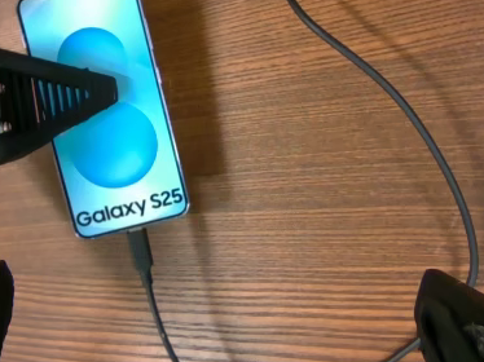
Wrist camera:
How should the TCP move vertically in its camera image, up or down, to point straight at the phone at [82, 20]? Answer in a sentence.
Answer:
In image space, the end effector points at the phone after moving up.
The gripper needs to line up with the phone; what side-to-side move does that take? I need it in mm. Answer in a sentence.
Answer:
Lining my fingers up with the phone takes a sideways move of 76mm to the left.
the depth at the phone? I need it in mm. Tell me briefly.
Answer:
The z-distance from the camera to the phone is 237mm.
